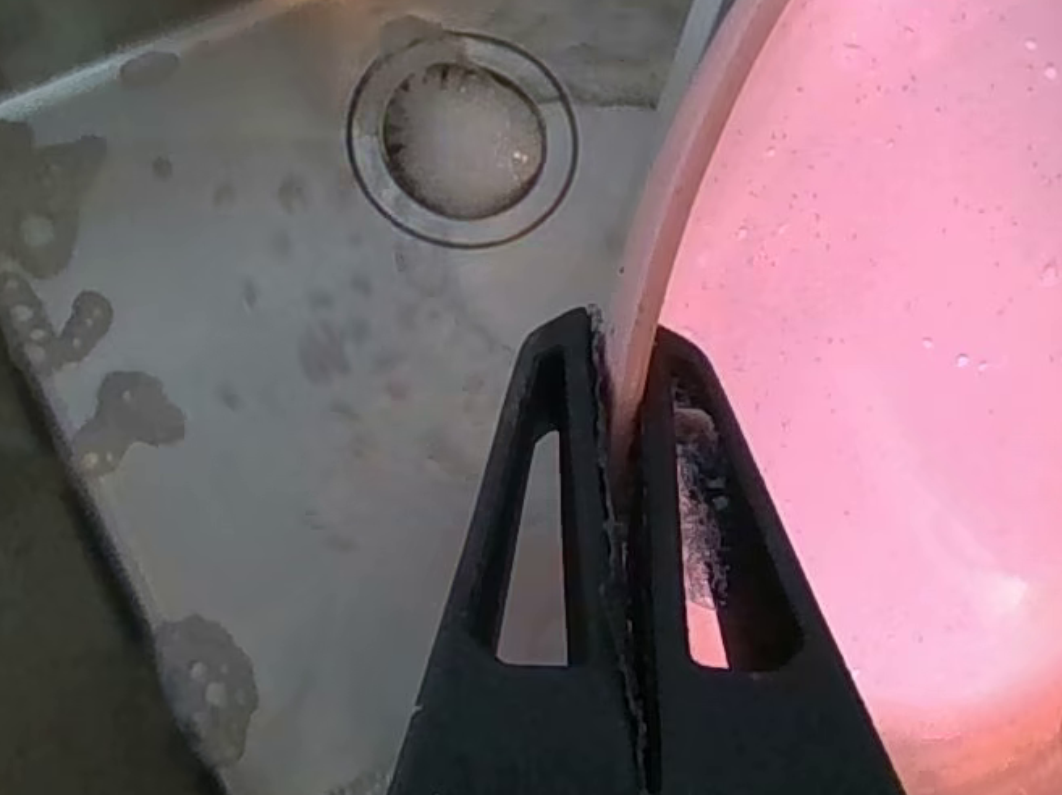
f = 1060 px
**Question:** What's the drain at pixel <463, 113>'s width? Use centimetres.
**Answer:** 11.7 centimetres

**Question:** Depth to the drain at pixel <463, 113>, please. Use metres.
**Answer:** 0.543 metres

